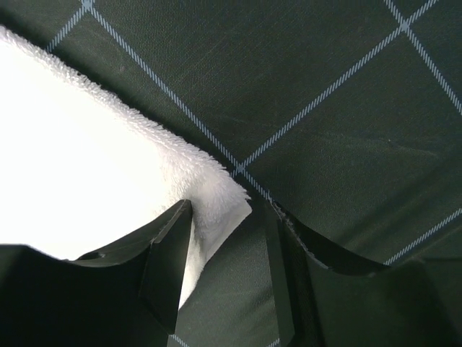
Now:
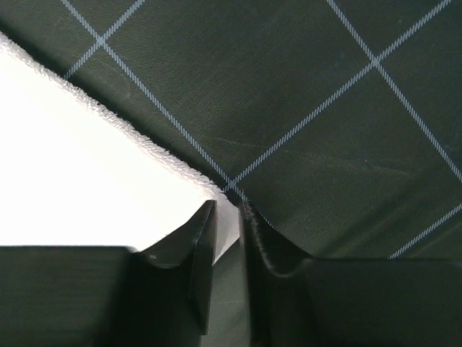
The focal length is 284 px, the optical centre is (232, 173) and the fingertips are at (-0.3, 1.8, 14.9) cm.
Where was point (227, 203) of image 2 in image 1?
[235, 189]
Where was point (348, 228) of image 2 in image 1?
[366, 213]
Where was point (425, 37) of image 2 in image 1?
out of view
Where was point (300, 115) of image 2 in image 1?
[317, 89]
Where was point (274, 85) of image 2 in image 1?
[288, 55]
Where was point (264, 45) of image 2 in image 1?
[277, 7]
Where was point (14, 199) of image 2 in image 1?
out of view
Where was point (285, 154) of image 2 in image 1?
[299, 134]
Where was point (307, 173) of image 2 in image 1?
[324, 154]
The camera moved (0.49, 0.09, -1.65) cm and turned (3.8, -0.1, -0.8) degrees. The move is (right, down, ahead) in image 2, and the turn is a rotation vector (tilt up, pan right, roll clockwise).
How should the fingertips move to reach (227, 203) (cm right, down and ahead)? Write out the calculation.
In image 1: (235, 189)
Lens distortion: small
Corrected for the turn = (235, 189) rotated by (-3.8, 0.1, 0.8) degrees = (235, 208)
Parallax in x = 235 - 227 = 8 px, too small to triangulate
Estimated depth ≈ 17.2 cm
Right of the camera = (x - centre x) × depth / focal length = (227 - 232) × 17.2 / 284 = -0.3 cm
Down from the camera = (y - centre y) × depth / focal length = (203 - 173) × 17.2 / 284 = 1.8 cm
From the fingertips = (right, down, depth) - fingertips = (-0.3, 1.8, 17.2) - (-0.3, 1.8, 14.9) = (0.0, 0.0, 2.3) cm
Would closing now pinch that exact spot? maybe
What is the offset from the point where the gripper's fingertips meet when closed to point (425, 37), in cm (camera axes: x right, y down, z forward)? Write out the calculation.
In image 1: out of view, so can't triangulate
Estimated depth ≈ 15.6 cm
Right of the camera ≈ 10.8 cm
Down from the camera ≈ -7.6 cm
From the fingertips = (right, down, depth) - fingertips = (10.8, -7.6, 15.6) - (-0.3, 1.8, 14.9) = (11.1, -9.4, 0.7) cm
Would closing now pinch that exact spot? no
